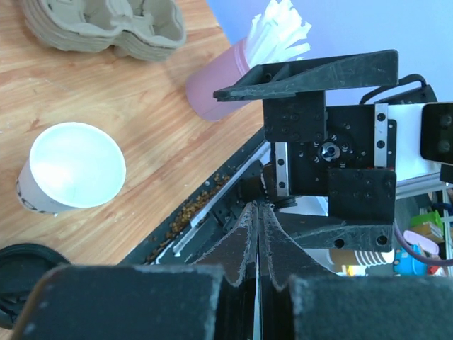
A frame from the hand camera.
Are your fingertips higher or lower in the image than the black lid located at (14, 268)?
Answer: In the image, the fingertips appear higher than the black lid located at (14, 268).
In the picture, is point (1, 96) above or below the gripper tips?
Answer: In the picture, point (1, 96) is above the gripper tips.
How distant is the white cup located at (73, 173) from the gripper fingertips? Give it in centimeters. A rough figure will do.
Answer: Roughly 27 centimeters.
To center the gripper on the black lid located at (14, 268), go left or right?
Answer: Left, no doubt.
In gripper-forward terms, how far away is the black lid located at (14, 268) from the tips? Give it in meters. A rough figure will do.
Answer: Approximately 0.04 meters.
